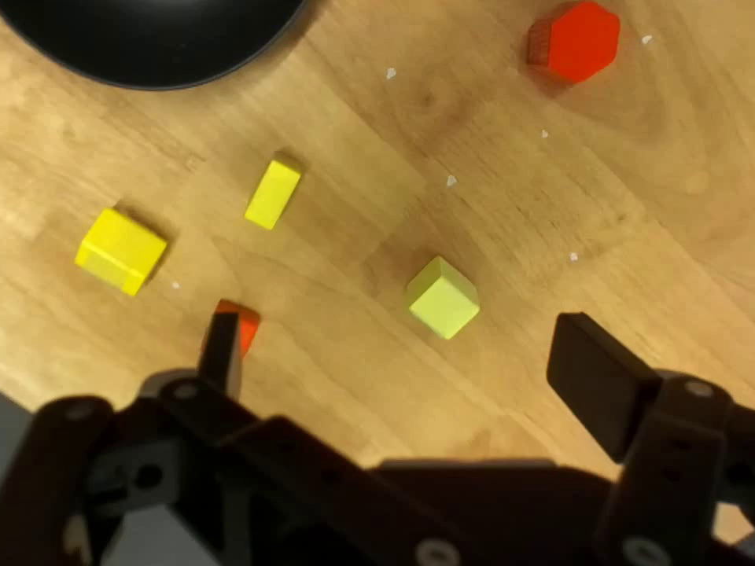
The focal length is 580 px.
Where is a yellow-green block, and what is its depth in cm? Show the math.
Location: (443, 303)
Opposite edges: (418, 274), (467, 323)
Span in the image = sqrt((467 - 418)^2 + (323 - 274)^2) = 69 px
Real span: about 4.2 cm
Depth = focal length * real span / span in the image = 580 * 4.2 / 69 = 35.3 cm
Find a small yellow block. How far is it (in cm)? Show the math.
Location: (123, 248)
Opposite edges: (87, 232), (151, 270)
Span in the image = sqrt((151 - 87)^2 + (270 - 232)^2) = 74 px
Real span: about 4.1 cm
Depth = focal length * real span / span in the image = 580 * 4.1 / 74 = 32.1 cm
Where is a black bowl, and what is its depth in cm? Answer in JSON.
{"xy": [143, 44], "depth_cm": 30.0}
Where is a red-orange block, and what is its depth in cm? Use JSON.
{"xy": [573, 40], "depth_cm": 28.8}
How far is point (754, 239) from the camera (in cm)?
35.7
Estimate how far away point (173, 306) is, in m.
0.380
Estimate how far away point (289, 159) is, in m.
0.338
